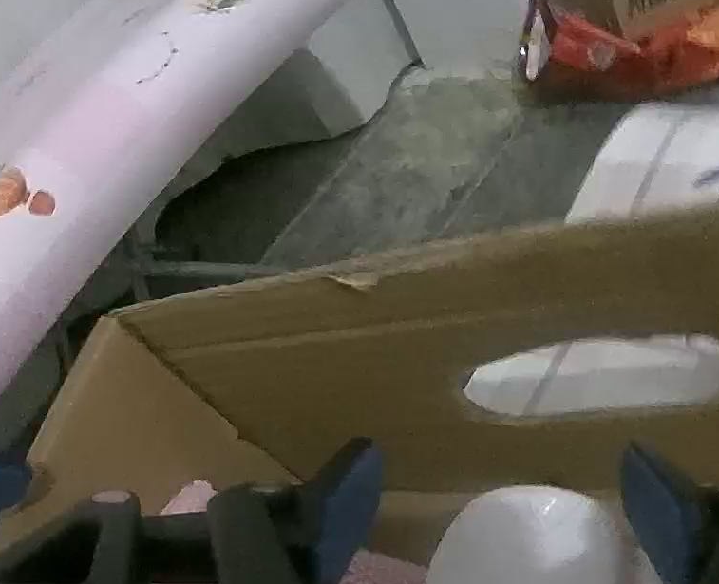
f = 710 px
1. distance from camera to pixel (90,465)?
From the viewpoint of this photo, pixel (90,465) is 20.6 cm away.
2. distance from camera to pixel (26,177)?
From the viewpoint of this photo, pixel (26,177) is 56.0 cm away.
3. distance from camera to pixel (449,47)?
From the viewpoint of this photo, pixel (449,47) is 122.9 cm away.
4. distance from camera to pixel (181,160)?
From the viewpoint of this photo, pixel (181,160) is 64.5 cm away.
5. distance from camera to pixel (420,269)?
From the viewpoint of this photo, pixel (420,269) is 16.6 cm away.
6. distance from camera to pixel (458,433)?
From the viewpoint of this photo, pixel (458,433) is 19.9 cm away.
